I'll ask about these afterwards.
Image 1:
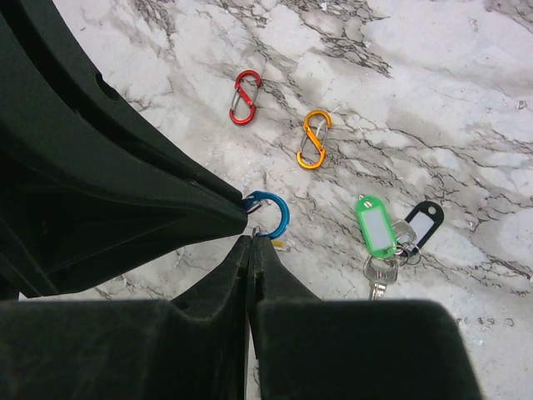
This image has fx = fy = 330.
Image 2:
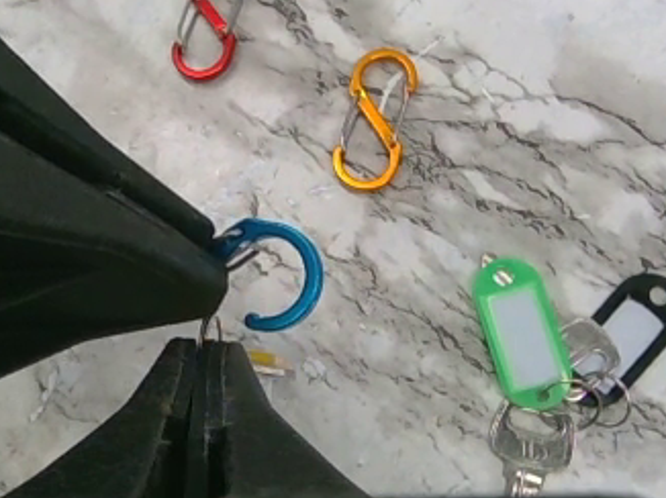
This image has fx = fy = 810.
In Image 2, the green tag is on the right.
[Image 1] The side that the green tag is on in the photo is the right.
